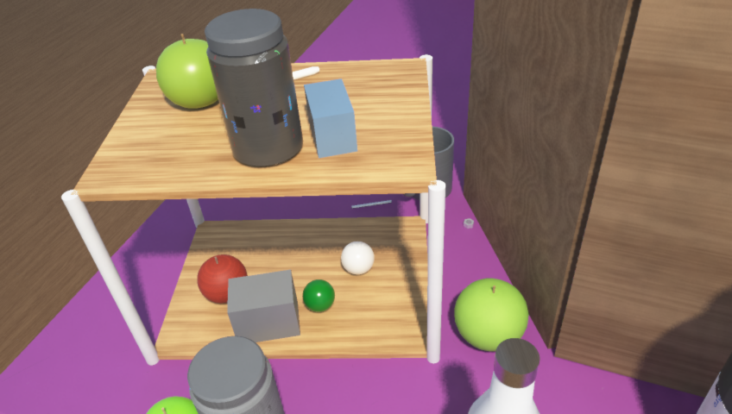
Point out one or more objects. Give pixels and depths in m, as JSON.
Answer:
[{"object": "jar", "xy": [233, 379], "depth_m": 0.517}, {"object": "ball", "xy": [318, 295], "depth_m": 0.715}, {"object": "block", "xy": [263, 306], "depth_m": 0.675}]

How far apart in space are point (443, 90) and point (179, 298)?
0.62 m

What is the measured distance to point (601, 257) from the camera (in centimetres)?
56.3

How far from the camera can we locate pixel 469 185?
0.86 meters

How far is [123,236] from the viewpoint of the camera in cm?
203.8

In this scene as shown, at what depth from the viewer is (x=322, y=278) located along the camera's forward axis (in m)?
0.78

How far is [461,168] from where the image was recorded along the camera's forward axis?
3.118 feet

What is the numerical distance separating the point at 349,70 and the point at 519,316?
1.091 ft

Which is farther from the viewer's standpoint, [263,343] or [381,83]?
[263,343]

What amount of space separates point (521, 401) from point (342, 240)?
44.0 centimetres

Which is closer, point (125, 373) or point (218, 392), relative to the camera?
point (218, 392)

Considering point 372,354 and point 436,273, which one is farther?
point 372,354

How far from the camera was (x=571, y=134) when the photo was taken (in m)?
0.54

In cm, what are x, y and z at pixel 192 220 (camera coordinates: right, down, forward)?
(-25.8, 2.0, 89.7)

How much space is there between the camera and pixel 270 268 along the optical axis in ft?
2.63

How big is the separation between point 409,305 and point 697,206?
0.35 metres

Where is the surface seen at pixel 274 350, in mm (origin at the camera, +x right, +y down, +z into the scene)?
(-106, 168, 702)

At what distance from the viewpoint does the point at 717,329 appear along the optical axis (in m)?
0.56
